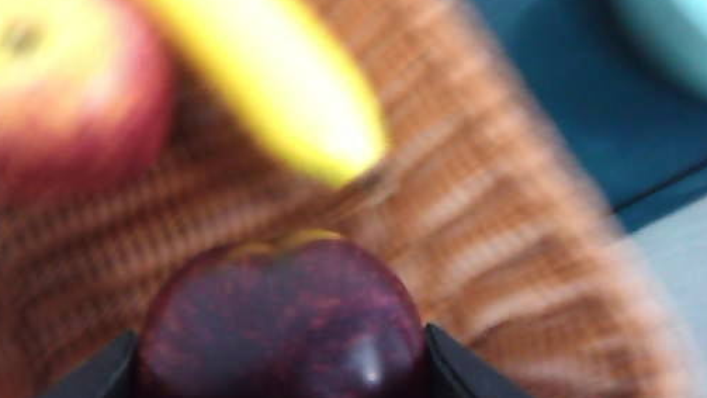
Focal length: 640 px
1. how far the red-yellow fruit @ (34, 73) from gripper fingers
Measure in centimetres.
around 9.6 centimetres
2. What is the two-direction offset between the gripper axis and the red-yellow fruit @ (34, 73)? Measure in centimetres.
6.4 centimetres to the left, 4.3 centimetres up
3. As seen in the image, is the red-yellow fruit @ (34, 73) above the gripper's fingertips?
yes
